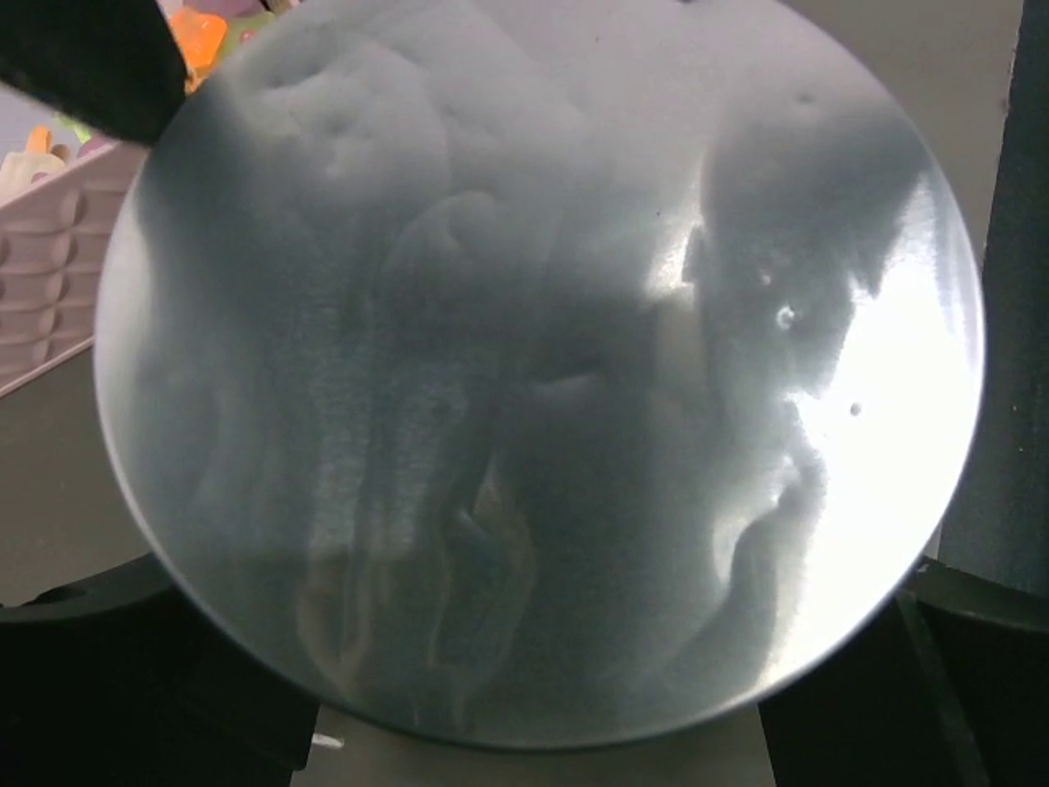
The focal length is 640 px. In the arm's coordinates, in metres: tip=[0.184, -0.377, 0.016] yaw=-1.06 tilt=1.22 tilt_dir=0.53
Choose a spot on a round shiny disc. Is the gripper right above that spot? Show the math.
Round shiny disc: at (541, 353)
Spot straight below the gripper: (536, 476)
Error right in the image ≈ 0.006 m
Error up in the image ≈ -0.009 m, ignoring height (the point only appears above the landing spot because of the viewpoint)
Image right, in the arm's axes = (cos(yaw), sin(yaw)) = (cos(-1.06), sin(-1.06)) = (0.489, -0.872)
Image up, in the arm's axes = (-sin(yaw), cos(yaw)) = (0.872, 0.489)
Move = error right × image right + error up × image up = 0.006 × (0.489, -0.872) + (-0.009) × (0.872, 0.489) = (-0.005, -0.010) m
New position = tip + move = (0.184, -0.377) + (-0.005, -0.010) = (0.179, -0.387) m
Distance to move = √((-0.005)² + (-0.010)²) = 0.011 m
Lined up (within 0.02 m)? 0.011 < 0.02, so yes
